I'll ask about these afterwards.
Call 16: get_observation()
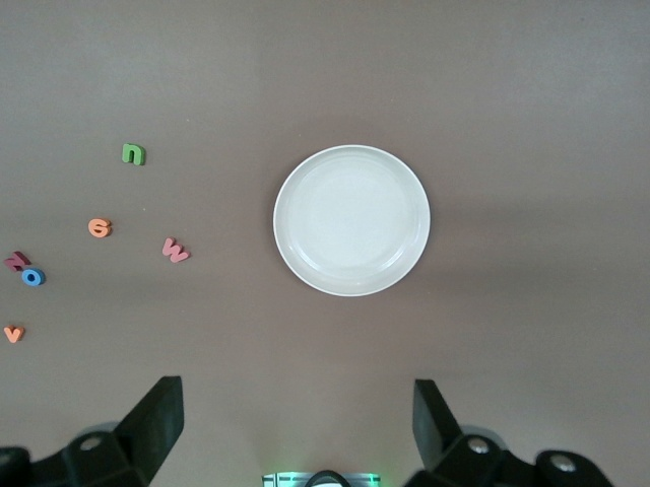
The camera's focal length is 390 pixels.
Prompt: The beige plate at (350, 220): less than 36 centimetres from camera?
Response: No.

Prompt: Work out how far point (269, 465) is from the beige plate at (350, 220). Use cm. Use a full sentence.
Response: The direct distance between point (269, 465) and the beige plate at (350, 220) works out to 43.8 centimetres.

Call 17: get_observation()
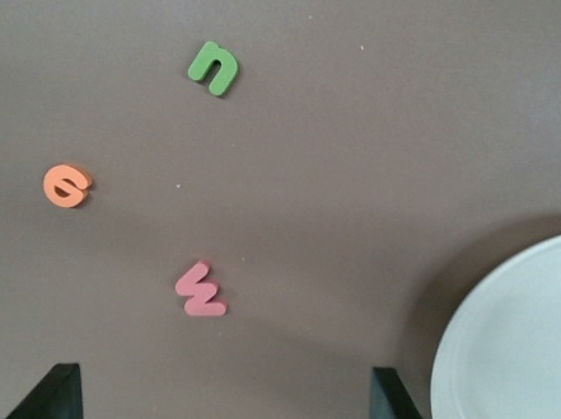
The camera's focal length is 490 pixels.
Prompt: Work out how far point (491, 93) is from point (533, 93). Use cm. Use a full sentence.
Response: A straight line from point (491, 93) to point (533, 93) would be 2.4 centimetres long.

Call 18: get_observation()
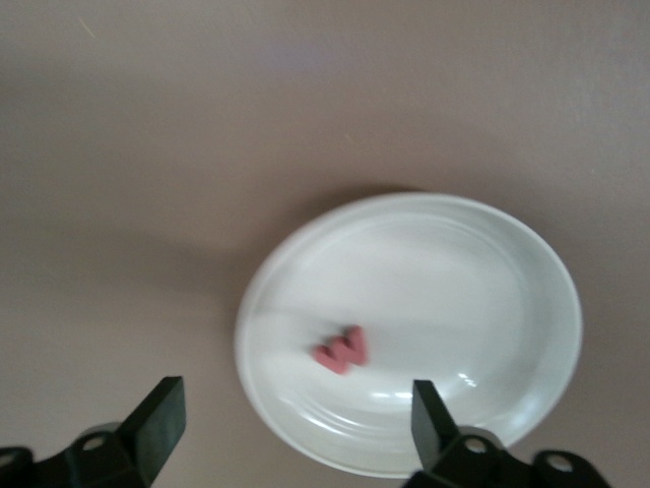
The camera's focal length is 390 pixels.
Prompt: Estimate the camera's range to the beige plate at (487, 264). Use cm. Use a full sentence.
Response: The estimated depth of the beige plate at (487, 264) from the camera is 22.8 centimetres.

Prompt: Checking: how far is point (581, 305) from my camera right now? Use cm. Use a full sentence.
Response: Along the camera's viewing axis, point (581, 305) is 24.6 centimetres out.

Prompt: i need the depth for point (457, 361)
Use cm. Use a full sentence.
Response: The range from the camera to point (457, 361) is 25.7 centimetres.

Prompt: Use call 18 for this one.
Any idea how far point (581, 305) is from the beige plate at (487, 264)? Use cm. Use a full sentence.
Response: The distance separating point (581, 305) and the beige plate at (487, 264) is roughly 7.4 centimetres.

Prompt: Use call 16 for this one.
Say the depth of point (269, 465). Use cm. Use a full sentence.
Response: The distance from the camera to point (269, 465) comes out to 64.9 centimetres.

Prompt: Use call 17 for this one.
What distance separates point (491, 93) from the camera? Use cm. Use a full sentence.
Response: Relative to the camera, point (491, 93) sits at a depth of 28.1 centimetres.

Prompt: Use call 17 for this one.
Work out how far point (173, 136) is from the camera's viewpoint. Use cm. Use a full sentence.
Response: The distance from the camera to point (173, 136) is 28.8 centimetres.

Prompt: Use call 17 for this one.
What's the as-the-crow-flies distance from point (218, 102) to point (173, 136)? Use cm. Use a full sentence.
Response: The distance separating point (218, 102) and point (173, 136) is roughly 3.3 centimetres.

